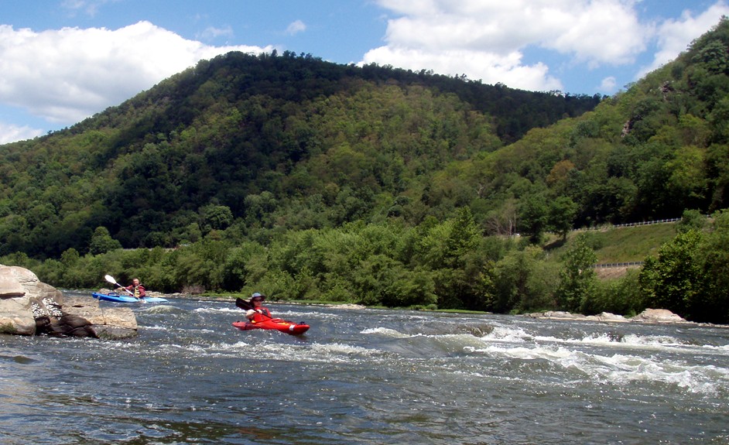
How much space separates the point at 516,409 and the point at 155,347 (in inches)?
532

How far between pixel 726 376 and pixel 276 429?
1526 centimetres

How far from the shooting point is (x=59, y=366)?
56.6 feet

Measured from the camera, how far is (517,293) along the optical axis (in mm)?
62500

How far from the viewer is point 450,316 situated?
52250mm

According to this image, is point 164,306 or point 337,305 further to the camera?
point 337,305

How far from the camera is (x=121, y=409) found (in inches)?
495

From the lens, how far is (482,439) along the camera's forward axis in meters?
11.4

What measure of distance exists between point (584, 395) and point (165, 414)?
10.2 m

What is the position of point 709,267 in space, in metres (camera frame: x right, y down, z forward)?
(27.72, 3.61, 50.75)

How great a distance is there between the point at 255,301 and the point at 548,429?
21216 millimetres

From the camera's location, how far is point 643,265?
58.9 metres

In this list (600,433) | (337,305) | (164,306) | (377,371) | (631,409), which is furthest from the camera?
(337,305)

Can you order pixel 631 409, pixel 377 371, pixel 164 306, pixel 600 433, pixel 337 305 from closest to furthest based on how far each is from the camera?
pixel 600 433, pixel 631 409, pixel 377 371, pixel 164 306, pixel 337 305

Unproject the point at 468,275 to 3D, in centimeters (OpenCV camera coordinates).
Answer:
(1109, 569, 6725)

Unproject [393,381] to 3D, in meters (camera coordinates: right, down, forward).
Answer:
(0.79, 4.31, 17.08)

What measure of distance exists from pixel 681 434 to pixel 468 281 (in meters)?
55.4

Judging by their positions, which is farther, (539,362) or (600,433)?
(539,362)

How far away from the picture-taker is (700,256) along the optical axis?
51781 mm

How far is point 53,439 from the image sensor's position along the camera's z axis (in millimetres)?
10164

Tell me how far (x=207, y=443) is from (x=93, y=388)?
5.67 meters

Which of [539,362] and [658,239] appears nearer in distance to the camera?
[539,362]

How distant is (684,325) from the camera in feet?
152
